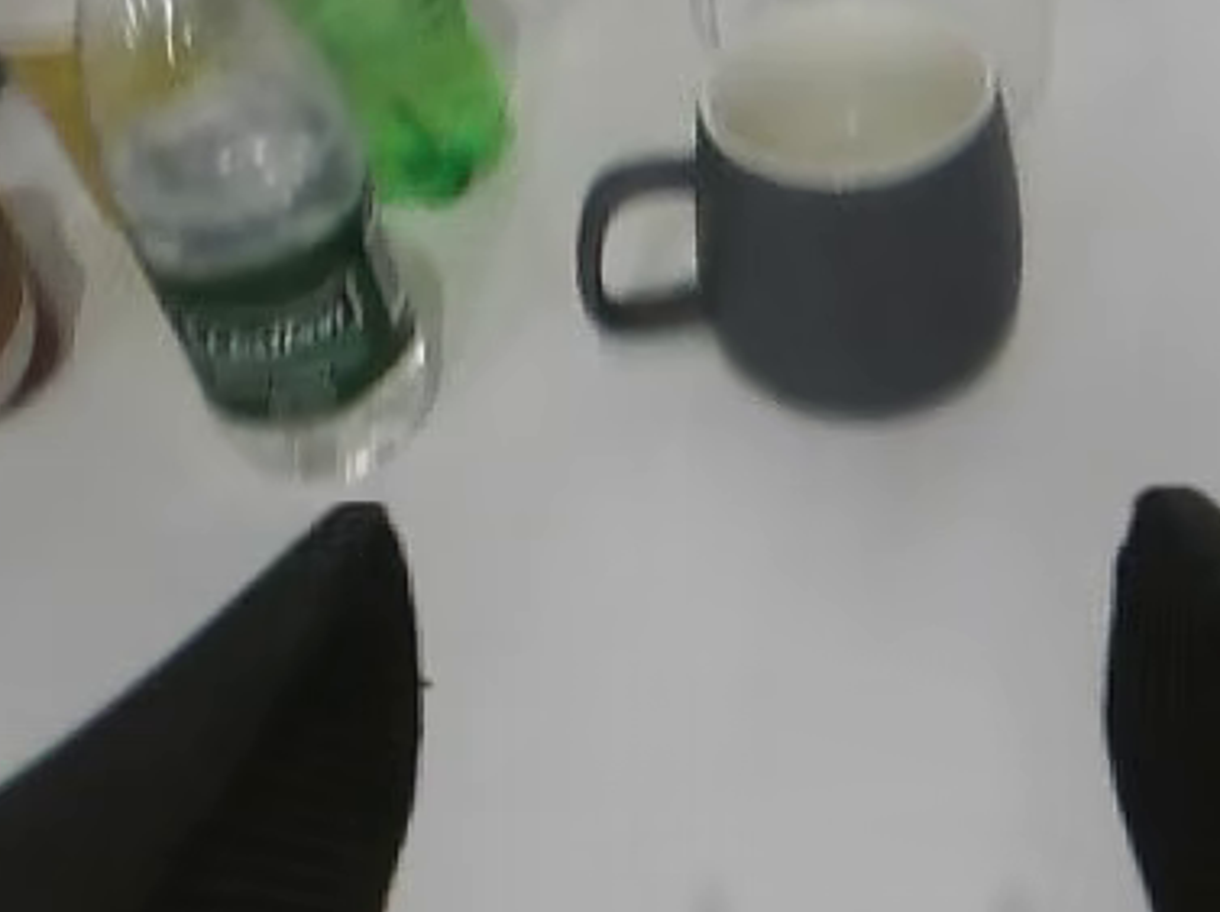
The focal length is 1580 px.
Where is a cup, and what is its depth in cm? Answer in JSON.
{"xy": [852, 185], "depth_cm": 36.9}
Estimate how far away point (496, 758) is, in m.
0.36
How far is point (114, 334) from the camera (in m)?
0.47
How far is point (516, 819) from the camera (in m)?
0.35
